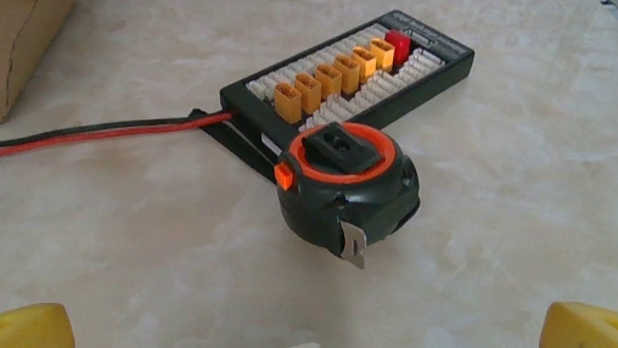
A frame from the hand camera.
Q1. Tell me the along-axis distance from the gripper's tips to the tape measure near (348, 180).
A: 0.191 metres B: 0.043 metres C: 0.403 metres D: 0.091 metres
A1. D

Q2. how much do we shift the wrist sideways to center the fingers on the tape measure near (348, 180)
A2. 0.016 metres right

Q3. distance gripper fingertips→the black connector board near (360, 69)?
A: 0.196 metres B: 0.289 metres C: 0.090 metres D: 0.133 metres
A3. A

